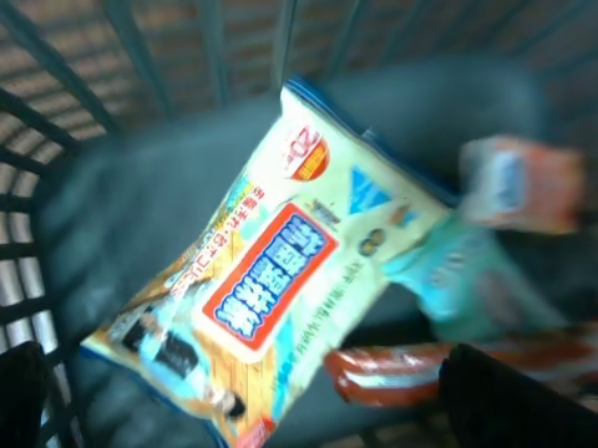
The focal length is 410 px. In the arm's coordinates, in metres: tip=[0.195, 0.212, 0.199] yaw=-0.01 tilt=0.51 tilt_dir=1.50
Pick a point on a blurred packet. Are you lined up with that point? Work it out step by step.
Blurred packet: pixel (270, 266)
Spot straight below the gripper: (230, 296)
Error right in the picture ≈ 0.024 m
Error up in the picture ≈ 0.017 m
Picture right, in the arm's axes = (cos(yaw), sin(yaw)) = (cos(-0.01), sin(-0.01)) = (1.000, -0.010)
Picture up, in the arm's axes = (-sin(yaw), cos(yaw)) = (0.010, 1.000)
Move = error right × picture right + error up × picture up = 0.024 × (1.000, -0.010) + 0.017 × (0.010, 1.000) = (0.024, 0.017) m
Goal = tip + move = (0.195, 0.212) + (0.024, 0.017) = (0.219, 0.229) m
Distance to move = √(0.024² + 0.017²) = 0.029 m
Lined up (within 0.02 m)? 0.029 ≥ 0.02, so no
